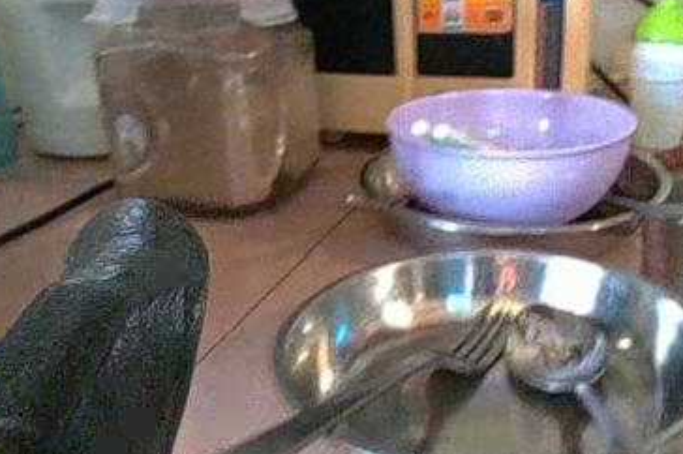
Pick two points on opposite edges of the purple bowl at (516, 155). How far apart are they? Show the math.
Actual size ≈ 12.4 cm
Endpoints: (393, 149), (623, 162)
Apparent size = √((623 − 393)² + (162 − 149)²) = 230 px
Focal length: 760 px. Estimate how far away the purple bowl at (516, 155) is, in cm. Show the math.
Distance from the camera = focal length × actual size / apparent size = 760 × 12.4 / 230 = 41.0 cm
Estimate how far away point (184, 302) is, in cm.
9.0
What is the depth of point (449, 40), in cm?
52.5
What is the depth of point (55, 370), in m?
0.07
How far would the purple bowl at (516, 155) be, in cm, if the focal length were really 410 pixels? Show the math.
Distance from the camera = focal length × actual size / apparent size = 410 × 12.4 / 230 = 22.1 cm
